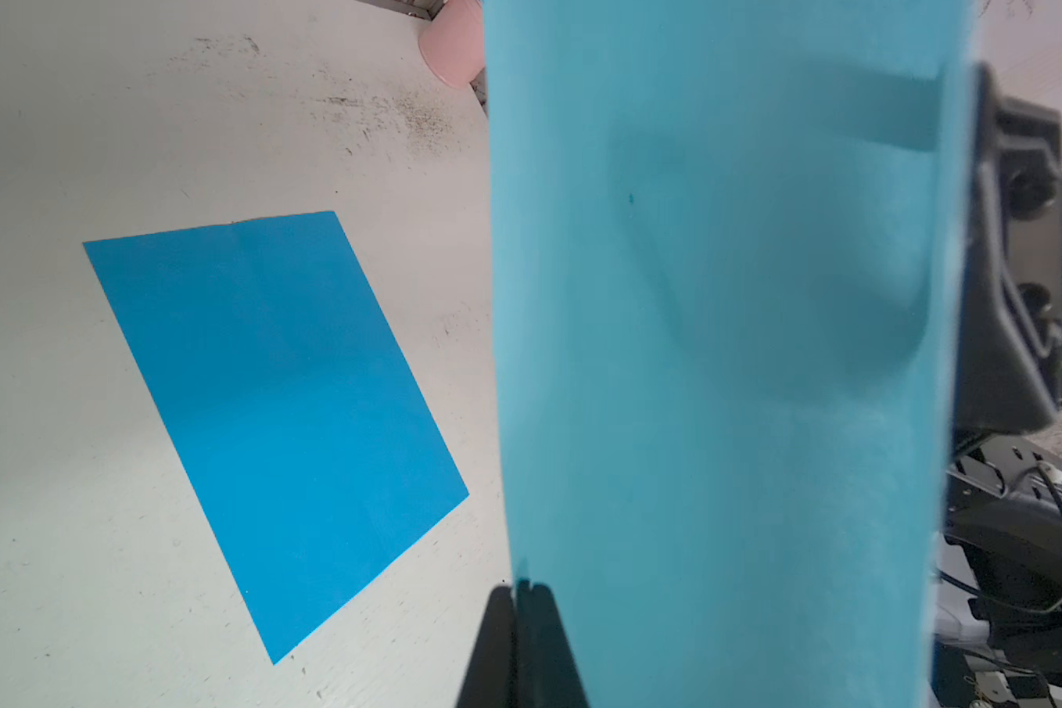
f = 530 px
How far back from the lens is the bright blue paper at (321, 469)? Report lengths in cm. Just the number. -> 42.3
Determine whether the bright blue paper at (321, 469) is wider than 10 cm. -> Yes
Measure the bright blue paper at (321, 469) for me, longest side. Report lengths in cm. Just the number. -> 29.8
